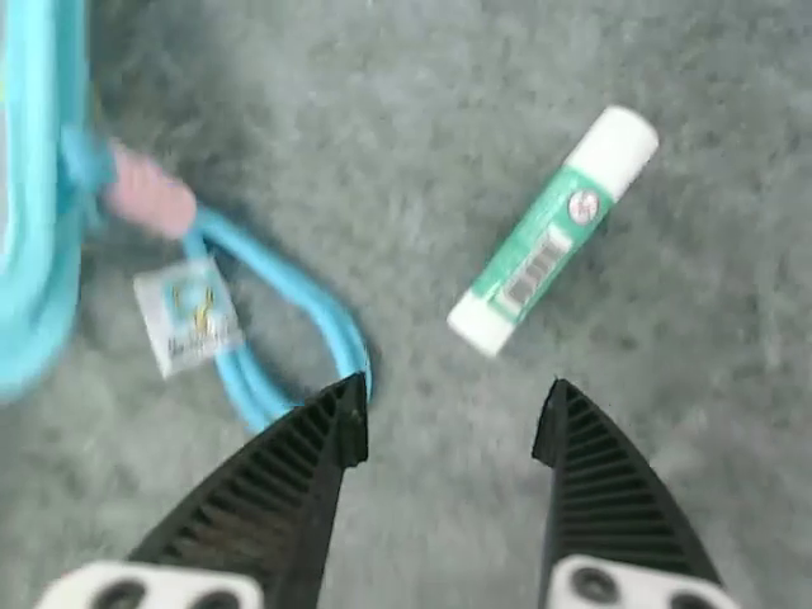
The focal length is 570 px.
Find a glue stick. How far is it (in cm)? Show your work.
Location: (552, 230)
Endpoints: (468, 341), (640, 116)
Span in pixels = sqrt((640 - 468)^2 + (341 - 116)^2) = 283 px
True span: about 9.0 cm
Depth = focal length * true span / span in pixels = 570 * 9.0 / 283 = 18.1 cm
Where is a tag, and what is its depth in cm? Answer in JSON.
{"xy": [187, 317], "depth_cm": 19.3}
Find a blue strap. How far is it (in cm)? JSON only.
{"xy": [274, 336], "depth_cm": 19.4}
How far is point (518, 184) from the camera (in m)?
0.191
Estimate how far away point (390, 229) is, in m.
0.192
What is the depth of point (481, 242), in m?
0.192
